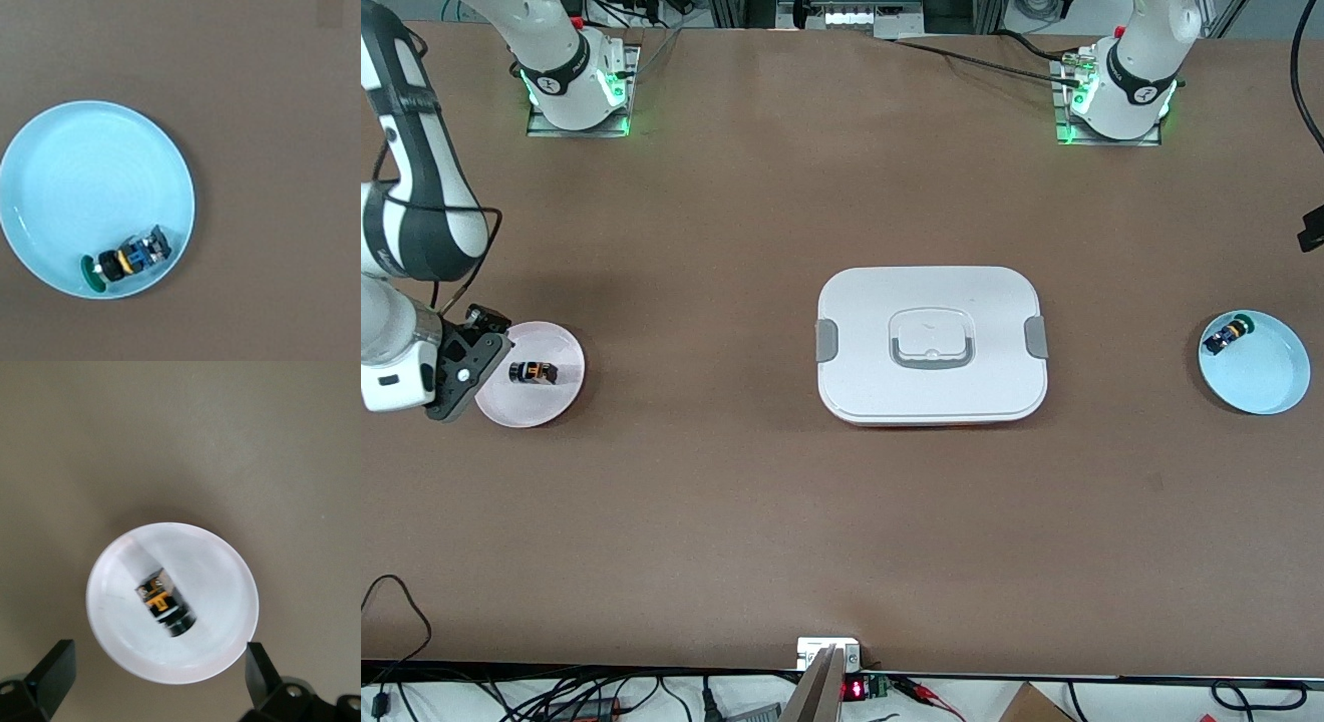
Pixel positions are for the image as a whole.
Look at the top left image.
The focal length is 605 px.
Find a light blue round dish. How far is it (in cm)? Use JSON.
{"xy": [55, 189], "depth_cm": 57.2}
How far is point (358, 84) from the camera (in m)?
0.54
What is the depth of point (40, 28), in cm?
53.9
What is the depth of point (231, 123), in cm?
55.3
